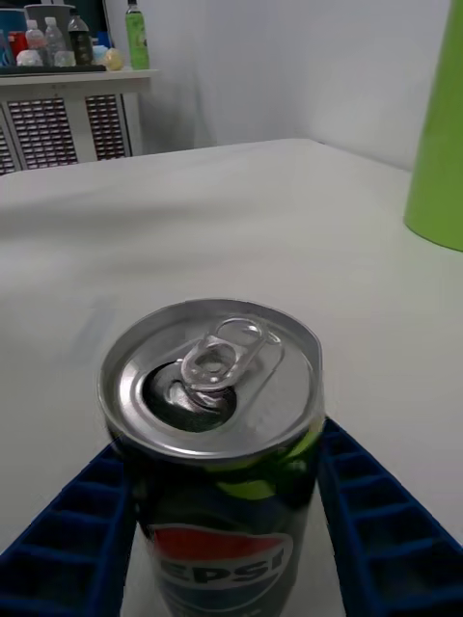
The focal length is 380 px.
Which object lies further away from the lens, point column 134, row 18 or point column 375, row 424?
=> That's point column 134, row 18.
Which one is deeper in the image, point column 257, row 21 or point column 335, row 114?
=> Point column 257, row 21, by depth.
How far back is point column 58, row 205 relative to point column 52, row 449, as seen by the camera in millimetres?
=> 315 mm behind.
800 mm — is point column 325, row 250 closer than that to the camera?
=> Yes.
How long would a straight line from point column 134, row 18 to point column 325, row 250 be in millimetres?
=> About 1360 mm apart.
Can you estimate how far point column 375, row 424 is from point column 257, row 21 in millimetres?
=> They're about 1012 mm apart.
